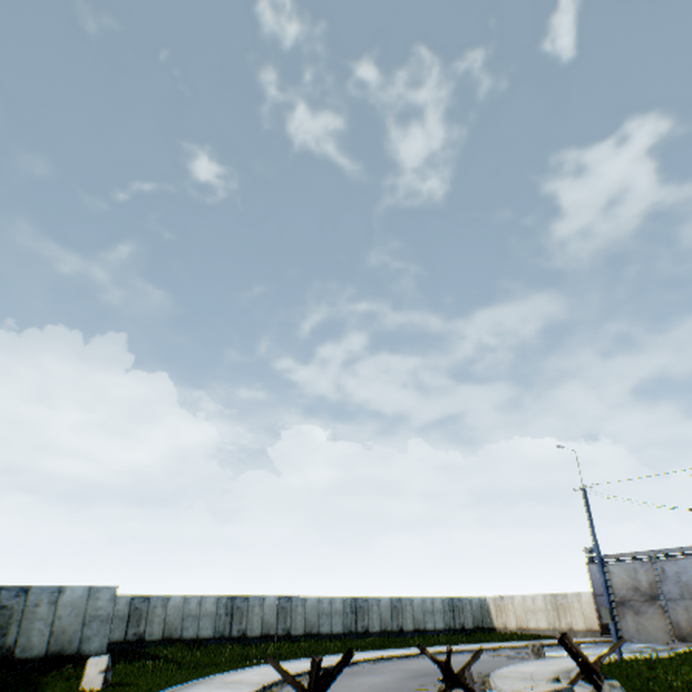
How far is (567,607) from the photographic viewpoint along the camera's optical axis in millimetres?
40705

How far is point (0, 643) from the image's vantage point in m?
20.1

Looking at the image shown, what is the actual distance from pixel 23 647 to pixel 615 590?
39995mm

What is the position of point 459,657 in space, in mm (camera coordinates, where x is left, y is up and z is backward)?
(-6393, -17657, -26438)

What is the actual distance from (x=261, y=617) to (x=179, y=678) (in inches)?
857

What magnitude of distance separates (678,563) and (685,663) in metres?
22.4

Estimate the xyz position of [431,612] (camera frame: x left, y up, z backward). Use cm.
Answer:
(-807, -2530, -4447)

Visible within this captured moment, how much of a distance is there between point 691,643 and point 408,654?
21.4 metres

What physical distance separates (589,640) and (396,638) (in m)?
14.7

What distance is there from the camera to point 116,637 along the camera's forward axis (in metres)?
31.9

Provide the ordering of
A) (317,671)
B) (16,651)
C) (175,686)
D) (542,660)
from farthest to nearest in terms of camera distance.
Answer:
1. (542,660)
2. (16,651)
3. (175,686)
4. (317,671)

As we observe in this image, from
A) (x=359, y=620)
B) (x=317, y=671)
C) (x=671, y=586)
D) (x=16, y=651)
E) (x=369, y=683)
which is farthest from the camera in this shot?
(x=359, y=620)

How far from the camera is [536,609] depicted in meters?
43.2

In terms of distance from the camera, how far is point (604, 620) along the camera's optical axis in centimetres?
2134

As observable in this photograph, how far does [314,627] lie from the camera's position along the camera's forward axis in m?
38.6

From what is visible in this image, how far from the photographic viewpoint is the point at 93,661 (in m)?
16.5

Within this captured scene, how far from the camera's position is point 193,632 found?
34240 mm

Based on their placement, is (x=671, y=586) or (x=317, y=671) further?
(x=671, y=586)

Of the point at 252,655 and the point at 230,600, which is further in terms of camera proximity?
the point at 230,600

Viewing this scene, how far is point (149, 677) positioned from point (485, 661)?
16142 mm

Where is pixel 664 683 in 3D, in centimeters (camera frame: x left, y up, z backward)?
(-888, -948, -1300)

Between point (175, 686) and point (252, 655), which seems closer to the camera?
point (175, 686)

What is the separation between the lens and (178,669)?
20.5 m
